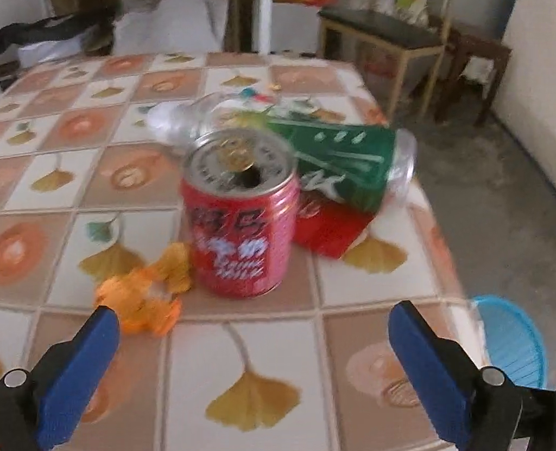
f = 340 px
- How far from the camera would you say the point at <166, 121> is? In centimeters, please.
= 26.8
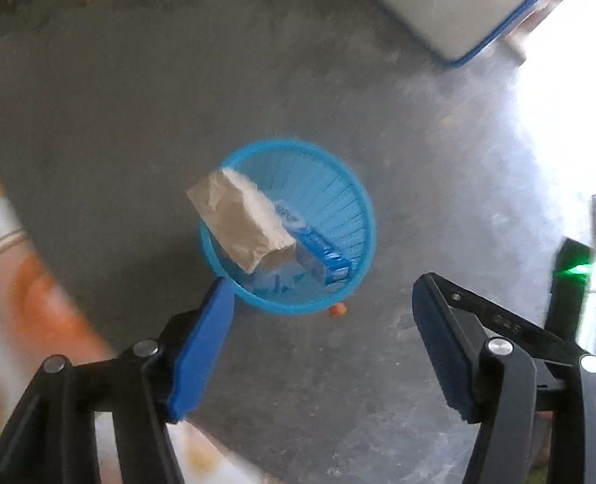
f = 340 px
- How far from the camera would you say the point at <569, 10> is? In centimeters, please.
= 118.7
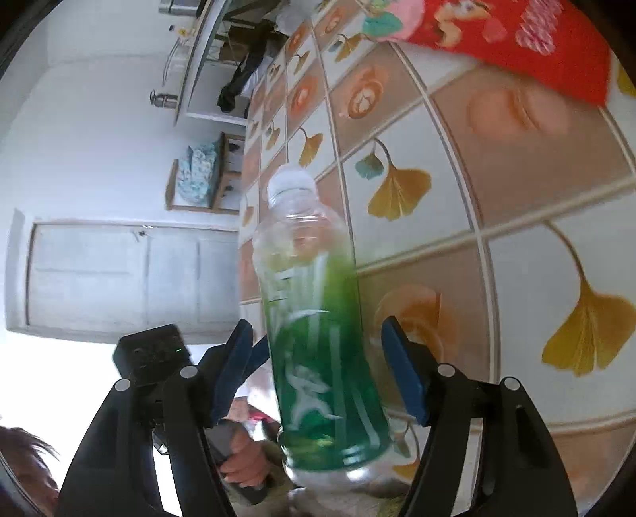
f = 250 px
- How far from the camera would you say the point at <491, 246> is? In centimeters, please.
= 9.0
